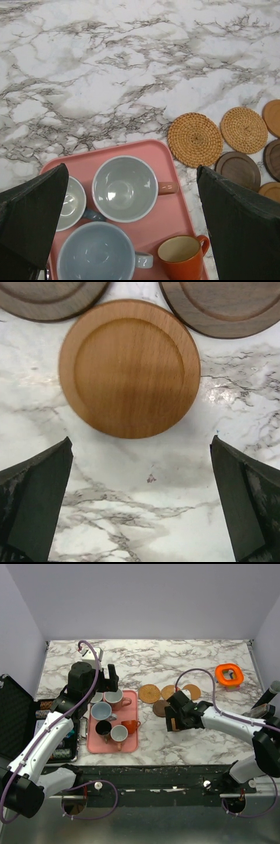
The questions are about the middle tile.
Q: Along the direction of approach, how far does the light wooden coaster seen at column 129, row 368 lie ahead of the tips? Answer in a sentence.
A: The along-axis distance from the fingertips to the light wooden coaster seen at column 129, row 368 works out to 4.0 cm.
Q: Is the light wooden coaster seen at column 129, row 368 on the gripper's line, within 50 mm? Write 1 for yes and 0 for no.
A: 1
